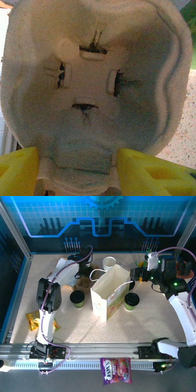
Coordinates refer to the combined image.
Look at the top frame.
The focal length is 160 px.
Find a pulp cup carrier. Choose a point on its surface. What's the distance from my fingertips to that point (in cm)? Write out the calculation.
Where the fingertips would meet: pixel (77, 156), depth ~ 9.3 cm
Pulp cup carrier: pixel (91, 81), depth ~ 12.9 cm
Ahead = object depth - fingertip depth = 12.9 - 9.3 = 3.6 cm
Right of the fingertips ~ 1.2 cm
Down from the fingertips ~ -4.7 cm
Straight-line distance = sqrt(ahead**2 + right**2 + down**2) = sqrt(3.6**2 + 1.2**2 + (-4.7)**2) = 6.0 cm
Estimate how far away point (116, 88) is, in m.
0.130
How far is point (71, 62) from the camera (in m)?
0.126
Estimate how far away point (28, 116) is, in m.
0.096
